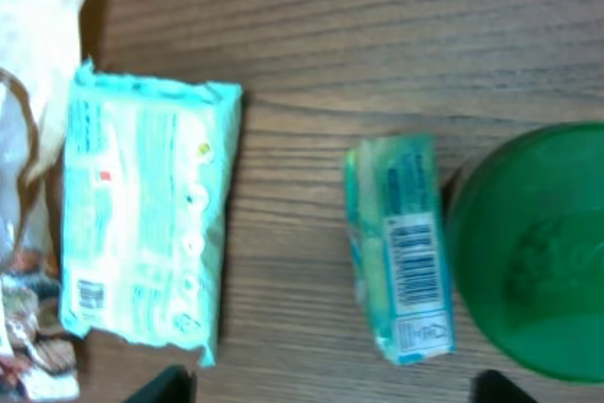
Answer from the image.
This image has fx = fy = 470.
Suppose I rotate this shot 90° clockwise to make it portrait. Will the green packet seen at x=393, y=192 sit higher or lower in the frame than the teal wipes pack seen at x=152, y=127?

lower

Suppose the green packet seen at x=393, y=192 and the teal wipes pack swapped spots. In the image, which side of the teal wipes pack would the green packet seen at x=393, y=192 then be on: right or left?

left

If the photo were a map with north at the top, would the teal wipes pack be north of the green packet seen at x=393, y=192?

yes

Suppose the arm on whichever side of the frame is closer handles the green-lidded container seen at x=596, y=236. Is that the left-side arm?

no

